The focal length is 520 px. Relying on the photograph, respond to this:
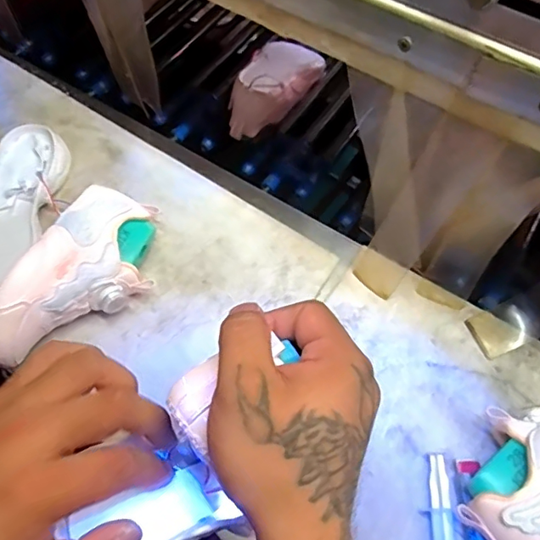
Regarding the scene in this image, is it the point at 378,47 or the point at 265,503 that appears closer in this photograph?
the point at 265,503

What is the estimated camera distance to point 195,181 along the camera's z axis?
1.898 feet

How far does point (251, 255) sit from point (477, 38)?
27.5cm

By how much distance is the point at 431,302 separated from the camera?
0.504 metres

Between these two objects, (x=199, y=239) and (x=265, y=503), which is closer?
(x=265, y=503)

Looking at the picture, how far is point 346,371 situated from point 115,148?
0.440 meters

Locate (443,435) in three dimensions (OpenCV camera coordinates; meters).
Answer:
(0.147, 0.140, 0.443)

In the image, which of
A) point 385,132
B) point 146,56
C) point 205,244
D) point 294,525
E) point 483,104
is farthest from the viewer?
point 146,56

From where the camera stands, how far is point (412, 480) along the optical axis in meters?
0.425

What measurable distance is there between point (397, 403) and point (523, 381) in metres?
0.114

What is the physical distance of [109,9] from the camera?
1.838ft

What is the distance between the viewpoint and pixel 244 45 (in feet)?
2.428

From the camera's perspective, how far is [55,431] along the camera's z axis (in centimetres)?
25.8

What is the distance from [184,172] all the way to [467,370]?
0.355m

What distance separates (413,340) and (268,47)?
0.420 meters

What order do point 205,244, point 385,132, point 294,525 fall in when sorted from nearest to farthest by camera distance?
point 294,525
point 385,132
point 205,244

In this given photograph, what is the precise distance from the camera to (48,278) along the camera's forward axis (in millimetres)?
441

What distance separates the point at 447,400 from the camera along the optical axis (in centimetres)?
45.8

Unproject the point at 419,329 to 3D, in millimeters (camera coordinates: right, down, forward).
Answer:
(140, 55, 490)

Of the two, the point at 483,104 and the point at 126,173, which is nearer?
the point at 483,104

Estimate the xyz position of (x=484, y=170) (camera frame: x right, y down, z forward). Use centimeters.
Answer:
(15.8, -7.4, 38.9)

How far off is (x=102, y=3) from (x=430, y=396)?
1.677 ft

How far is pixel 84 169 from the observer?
22.75 inches
